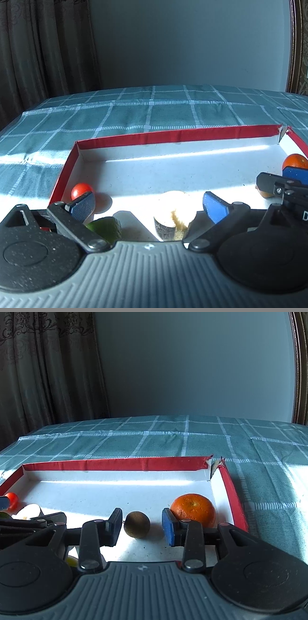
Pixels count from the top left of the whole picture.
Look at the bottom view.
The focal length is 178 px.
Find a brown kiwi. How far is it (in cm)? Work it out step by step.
Location: (137, 524)
Edge pixels: (132, 537), (141, 512)
Apparent span = √((141 - 132)² + (537 - 512)²) = 27 px
True span ≈ 2.6 cm
Distance = focal length · true span / apparent span = 178 · 2.6 / 27 = 17.1 cm
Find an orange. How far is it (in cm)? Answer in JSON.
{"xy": [193, 510], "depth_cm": 15.0}
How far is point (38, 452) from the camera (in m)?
0.392
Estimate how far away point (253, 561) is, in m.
0.051
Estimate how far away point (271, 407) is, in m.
0.720
